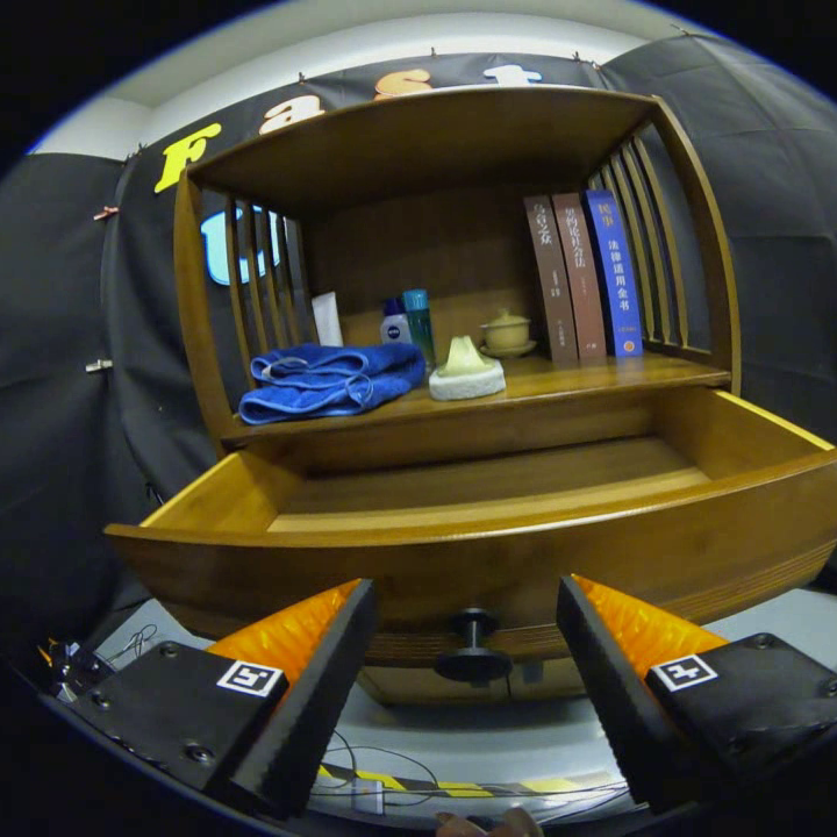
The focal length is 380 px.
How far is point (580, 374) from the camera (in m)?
0.379
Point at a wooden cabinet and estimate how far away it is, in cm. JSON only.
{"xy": [458, 151], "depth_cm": 38.0}
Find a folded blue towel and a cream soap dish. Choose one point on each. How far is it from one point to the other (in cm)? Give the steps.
Folded blue towel: at (330, 380), depth ≈ 37.4 cm
Cream soap dish: at (466, 372), depth ≈ 34.8 cm
Difference across the image ≈ 14.1 cm
Depth difference = 37.4 − 34.8 = 2.6 cm
Distance = √(difference across the image² + depth difference²) = √(14.1² + 2.6²) = 14.3 cm
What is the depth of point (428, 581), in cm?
15.4
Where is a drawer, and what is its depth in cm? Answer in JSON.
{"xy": [516, 558], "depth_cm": 14.8}
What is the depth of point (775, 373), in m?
0.677
